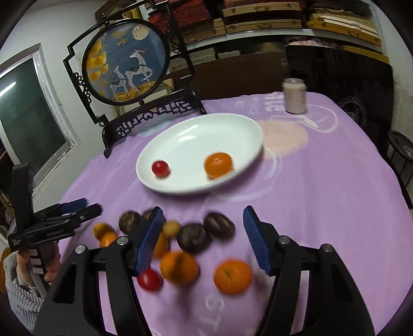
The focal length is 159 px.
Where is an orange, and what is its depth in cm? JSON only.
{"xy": [218, 164], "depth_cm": 23.0}
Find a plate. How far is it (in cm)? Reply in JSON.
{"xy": [180, 144], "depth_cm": 37.8}
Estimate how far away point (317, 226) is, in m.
0.144
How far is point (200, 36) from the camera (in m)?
0.824
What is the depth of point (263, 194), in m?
0.212
